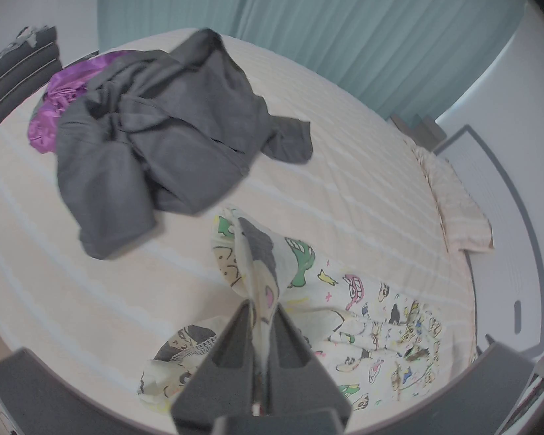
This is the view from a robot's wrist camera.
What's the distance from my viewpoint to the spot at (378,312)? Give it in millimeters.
Around 232 millimeters.
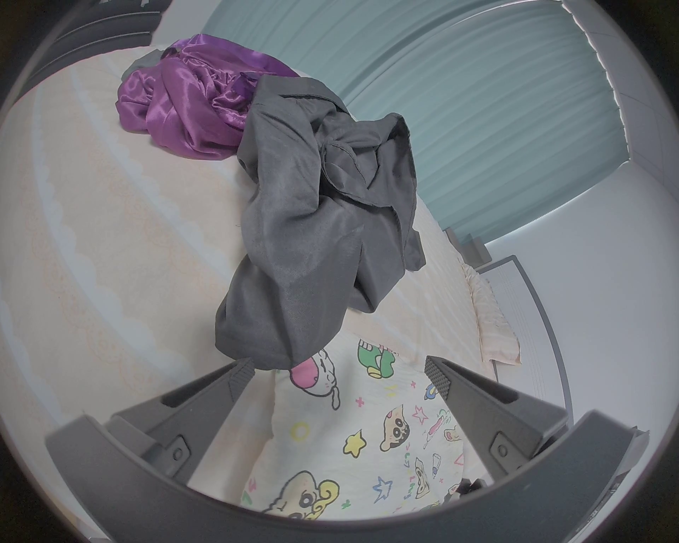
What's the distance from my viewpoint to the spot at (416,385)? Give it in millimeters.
Around 183 millimeters.
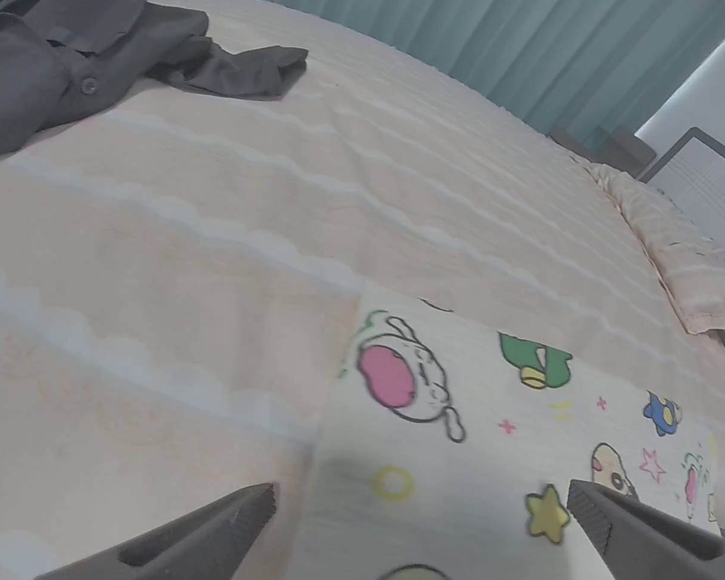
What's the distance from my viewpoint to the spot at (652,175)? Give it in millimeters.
Around 920 millimeters.
